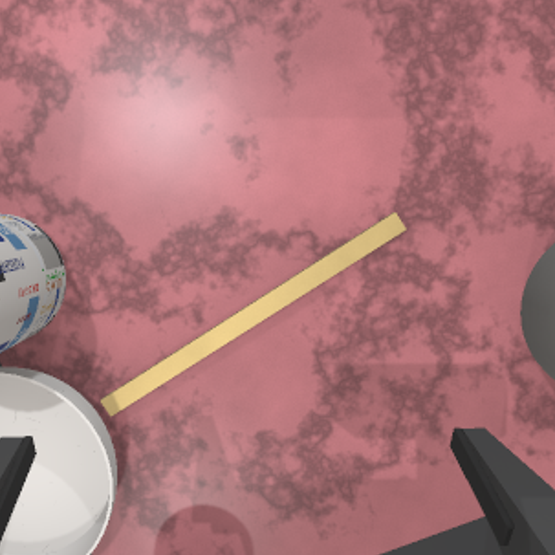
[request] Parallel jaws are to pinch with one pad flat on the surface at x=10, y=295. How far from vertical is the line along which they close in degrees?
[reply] 90
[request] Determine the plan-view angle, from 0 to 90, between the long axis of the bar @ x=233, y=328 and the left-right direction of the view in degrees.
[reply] 33
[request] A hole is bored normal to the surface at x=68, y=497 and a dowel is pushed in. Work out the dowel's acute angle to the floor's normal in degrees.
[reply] 0
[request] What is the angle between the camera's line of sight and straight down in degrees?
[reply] 7
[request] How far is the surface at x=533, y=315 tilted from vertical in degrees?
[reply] 8
